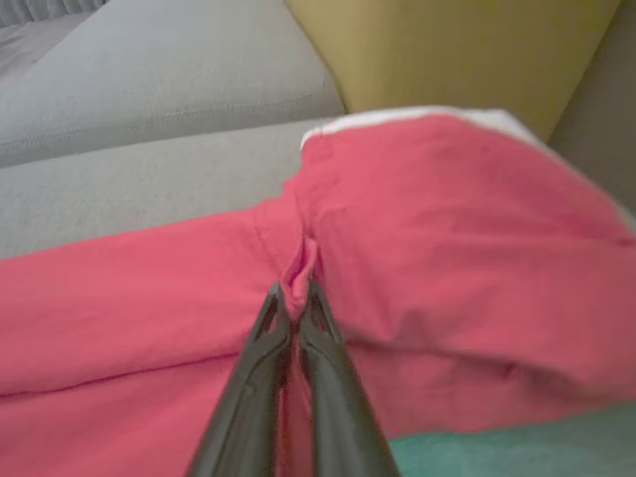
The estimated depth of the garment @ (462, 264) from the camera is 13.1 cm.
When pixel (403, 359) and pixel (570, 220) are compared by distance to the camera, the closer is pixel (403, 359).
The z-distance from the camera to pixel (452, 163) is 16.6 cm.
